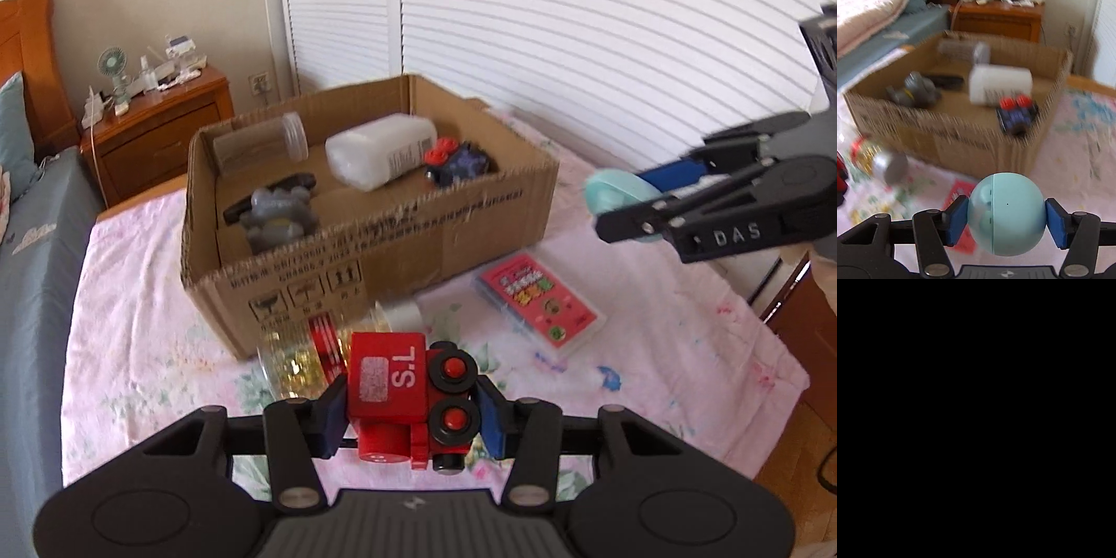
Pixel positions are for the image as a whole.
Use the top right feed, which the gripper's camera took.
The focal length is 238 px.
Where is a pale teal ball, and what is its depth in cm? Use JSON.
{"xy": [1007, 213], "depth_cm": 12.0}
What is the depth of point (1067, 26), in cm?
136.9
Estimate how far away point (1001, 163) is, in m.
0.22
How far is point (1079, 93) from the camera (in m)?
0.40
